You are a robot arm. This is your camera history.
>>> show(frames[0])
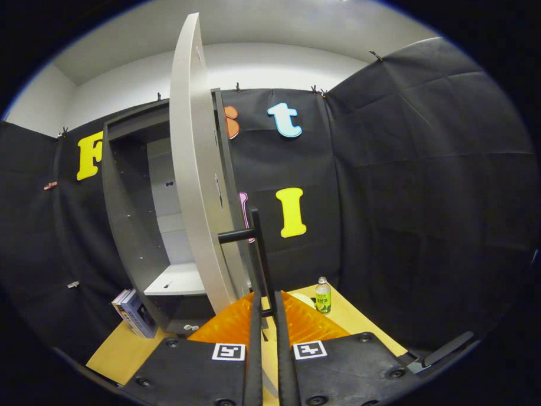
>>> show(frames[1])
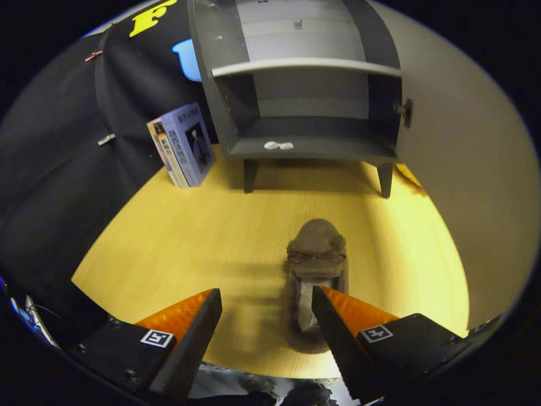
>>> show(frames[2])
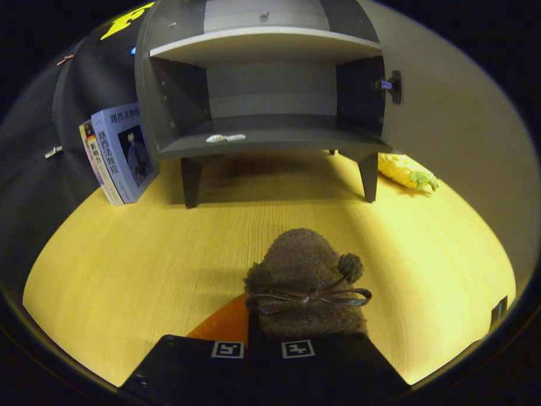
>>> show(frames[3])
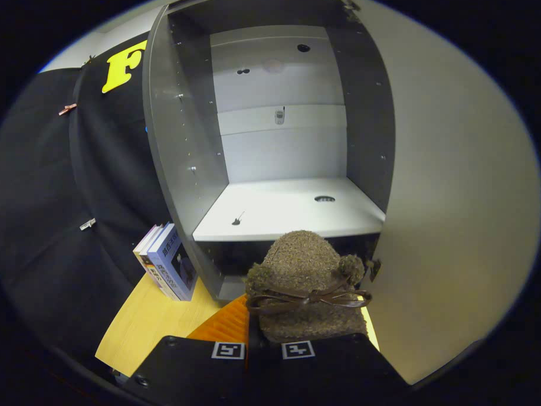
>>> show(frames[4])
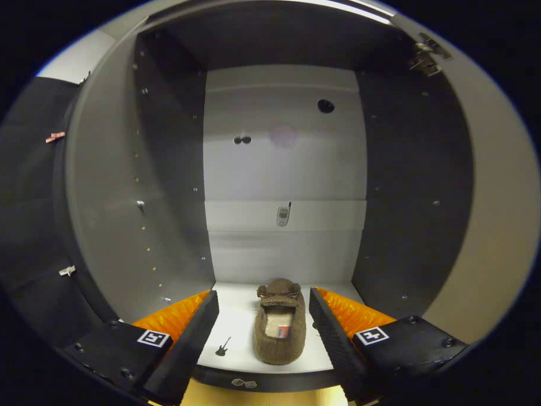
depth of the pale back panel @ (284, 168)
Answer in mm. About 384 millimeters.
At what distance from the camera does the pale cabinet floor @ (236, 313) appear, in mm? About 319 millimeters.
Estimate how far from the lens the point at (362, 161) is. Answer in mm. About 370 millimeters.
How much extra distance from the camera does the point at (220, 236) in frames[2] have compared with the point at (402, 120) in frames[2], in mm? About 85 millimeters.
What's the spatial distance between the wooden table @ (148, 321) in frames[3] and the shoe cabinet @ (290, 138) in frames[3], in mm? About 732 millimeters.
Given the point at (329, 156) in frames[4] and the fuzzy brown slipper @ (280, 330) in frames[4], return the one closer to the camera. The fuzzy brown slipper @ (280, 330) in frames[4].
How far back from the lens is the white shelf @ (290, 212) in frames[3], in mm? About 359 millimeters.
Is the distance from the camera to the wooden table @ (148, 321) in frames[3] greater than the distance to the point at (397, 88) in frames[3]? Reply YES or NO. YES.
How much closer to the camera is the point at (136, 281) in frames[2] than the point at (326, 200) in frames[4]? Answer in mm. 201 millimeters.
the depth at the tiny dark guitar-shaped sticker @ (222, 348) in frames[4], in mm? About 219 millimeters.
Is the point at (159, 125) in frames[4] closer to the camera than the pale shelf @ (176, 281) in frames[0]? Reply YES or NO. YES.
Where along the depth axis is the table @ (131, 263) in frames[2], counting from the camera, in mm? About 211 millimeters.
